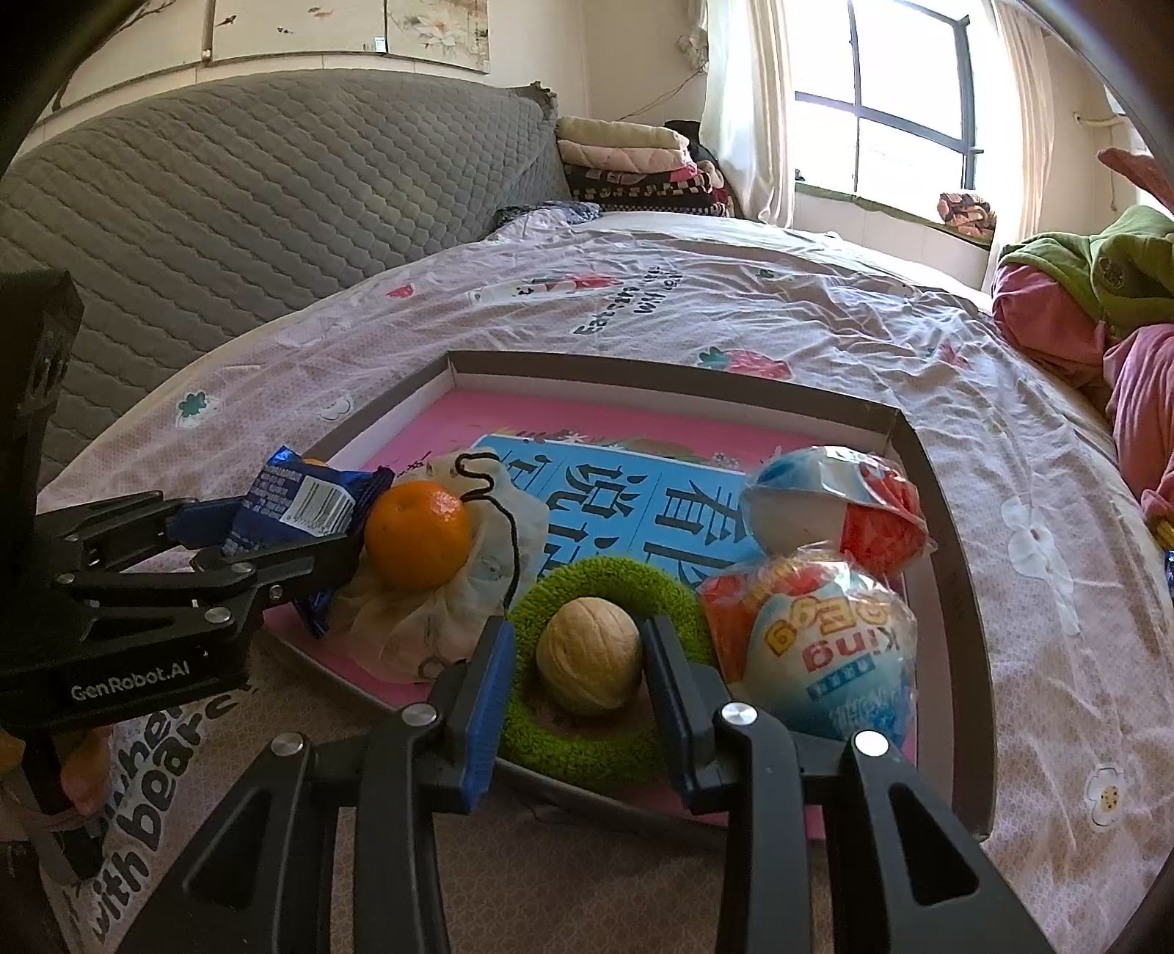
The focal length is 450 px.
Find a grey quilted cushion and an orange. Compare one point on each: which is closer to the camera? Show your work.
Grey quilted cushion: pixel (315, 194), depth ≈ 58.3 cm
Orange: pixel (417, 534), depth ≈ 14.4 cm
Depths: 14.4 < 58.3
Answer: orange
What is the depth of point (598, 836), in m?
0.10
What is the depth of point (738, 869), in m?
0.04
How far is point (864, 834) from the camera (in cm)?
4.4
